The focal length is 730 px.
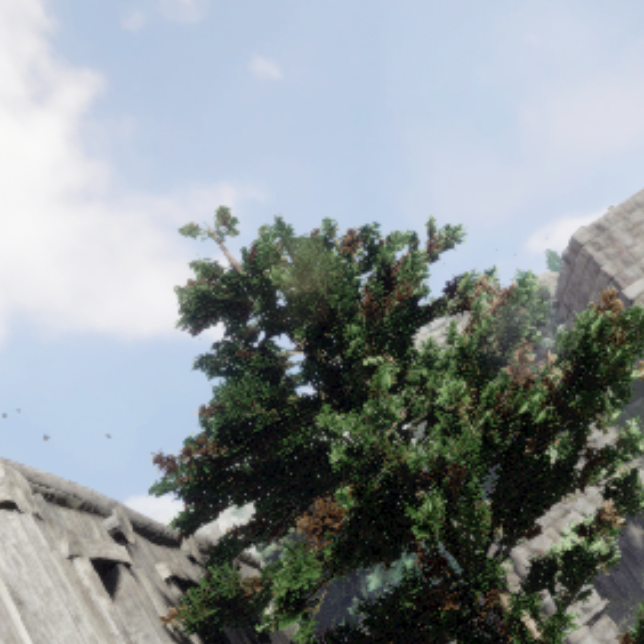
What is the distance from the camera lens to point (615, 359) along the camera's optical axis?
6.47 meters

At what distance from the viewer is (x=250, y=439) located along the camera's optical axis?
757 cm

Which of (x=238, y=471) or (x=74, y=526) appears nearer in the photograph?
(x=74, y=526)

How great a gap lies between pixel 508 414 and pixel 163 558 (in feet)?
17.3

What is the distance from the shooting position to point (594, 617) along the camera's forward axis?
17.9 meters

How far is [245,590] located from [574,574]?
3462mm

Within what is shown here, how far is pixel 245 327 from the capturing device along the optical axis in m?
9.15

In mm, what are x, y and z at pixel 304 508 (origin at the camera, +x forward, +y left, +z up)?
(8918, 150, -2223)

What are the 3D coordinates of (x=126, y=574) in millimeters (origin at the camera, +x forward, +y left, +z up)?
(7435, 1841, -2441)

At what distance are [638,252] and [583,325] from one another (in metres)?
14.3

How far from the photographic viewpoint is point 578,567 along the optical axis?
7.65 meters

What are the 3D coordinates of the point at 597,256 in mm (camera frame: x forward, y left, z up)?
(19496, -7699, 1808)

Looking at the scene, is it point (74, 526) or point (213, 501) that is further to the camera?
point (213, 501)

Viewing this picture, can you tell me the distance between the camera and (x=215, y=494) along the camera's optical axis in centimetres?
808

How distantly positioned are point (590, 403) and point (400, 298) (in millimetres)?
2111

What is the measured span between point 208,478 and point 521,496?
334 cm

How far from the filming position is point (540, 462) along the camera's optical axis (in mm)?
8103

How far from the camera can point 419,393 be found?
846 cm

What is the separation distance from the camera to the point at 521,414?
19.1 feet

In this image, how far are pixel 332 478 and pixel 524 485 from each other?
6.76ft
